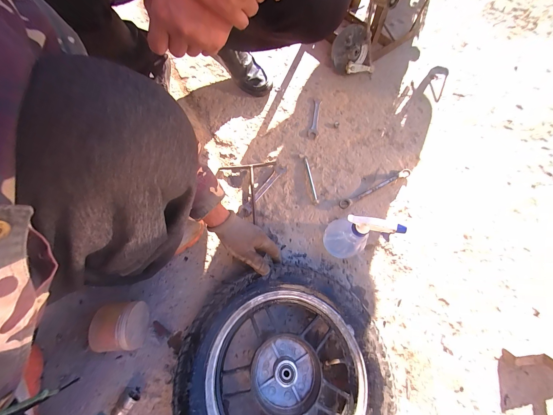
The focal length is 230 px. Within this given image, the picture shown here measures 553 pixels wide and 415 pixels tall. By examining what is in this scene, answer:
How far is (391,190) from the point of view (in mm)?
607

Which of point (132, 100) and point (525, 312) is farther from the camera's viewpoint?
point (525, 312)

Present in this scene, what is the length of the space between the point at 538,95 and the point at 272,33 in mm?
903

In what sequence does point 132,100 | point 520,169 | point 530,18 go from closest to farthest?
point 132,100 < point 520,169 < point 530,18

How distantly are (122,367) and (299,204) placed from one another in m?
0.500

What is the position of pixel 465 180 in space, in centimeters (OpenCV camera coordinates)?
(50.8, -7.3, 62.7)

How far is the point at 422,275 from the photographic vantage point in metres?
0.533

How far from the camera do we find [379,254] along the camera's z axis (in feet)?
1.821

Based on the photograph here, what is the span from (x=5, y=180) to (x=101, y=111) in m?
0.066

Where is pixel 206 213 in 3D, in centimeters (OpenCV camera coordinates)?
(-12.5, 1.1, 42.0)

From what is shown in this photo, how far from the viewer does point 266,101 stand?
71.7 cm

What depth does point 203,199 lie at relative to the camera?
1.347ft

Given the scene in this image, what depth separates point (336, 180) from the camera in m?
0.624

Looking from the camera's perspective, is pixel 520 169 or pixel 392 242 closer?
pixel 392 242

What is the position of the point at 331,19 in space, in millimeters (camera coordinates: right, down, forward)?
(90, -308, 383)

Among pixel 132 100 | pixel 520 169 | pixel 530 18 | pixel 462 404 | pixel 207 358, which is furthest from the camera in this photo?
pixel 530 18

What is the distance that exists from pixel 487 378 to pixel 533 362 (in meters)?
0.086

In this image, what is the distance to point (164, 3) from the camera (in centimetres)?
26.5

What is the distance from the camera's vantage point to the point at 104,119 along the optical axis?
0.142 m

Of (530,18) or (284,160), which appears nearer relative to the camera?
(284,160)

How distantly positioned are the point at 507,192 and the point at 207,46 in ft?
2.576

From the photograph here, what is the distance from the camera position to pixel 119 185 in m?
0.158

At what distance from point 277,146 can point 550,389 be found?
2.528 ft
